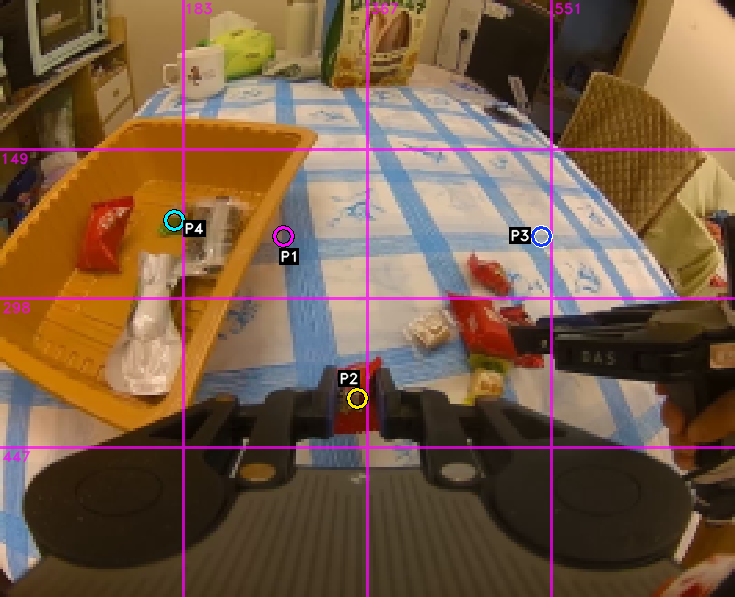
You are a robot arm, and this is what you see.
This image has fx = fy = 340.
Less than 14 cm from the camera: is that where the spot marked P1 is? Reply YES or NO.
NO
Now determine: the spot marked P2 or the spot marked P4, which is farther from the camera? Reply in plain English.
Seen from the camera, of the spot marked P2 and the spot marked P4 the further one is the spot marked P4.
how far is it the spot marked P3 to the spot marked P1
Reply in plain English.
From the spot marked P3 to the spot marked P1 it is 27.5 cm.
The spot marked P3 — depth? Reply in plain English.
The depth of the spot marked P3 is 34.1 cm.
